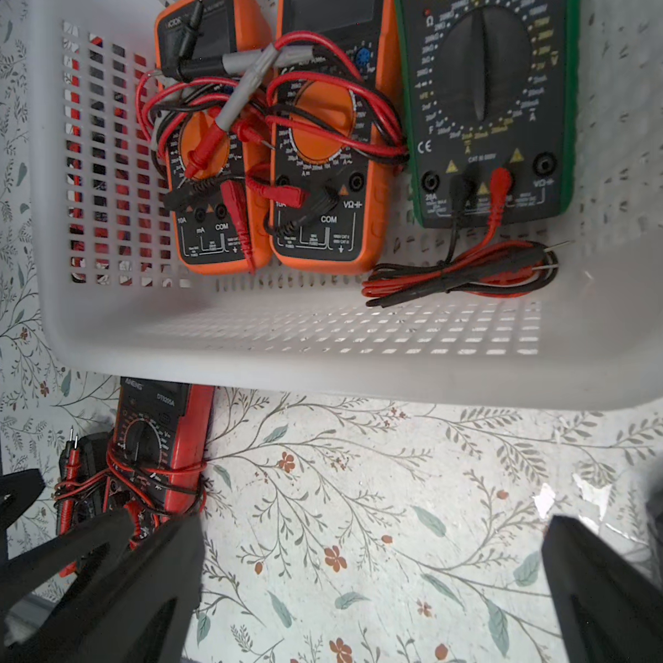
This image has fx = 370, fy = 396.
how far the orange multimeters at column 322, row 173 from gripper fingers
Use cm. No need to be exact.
Looks like 19 centimetres.
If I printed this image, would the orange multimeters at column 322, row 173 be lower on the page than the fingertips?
No.
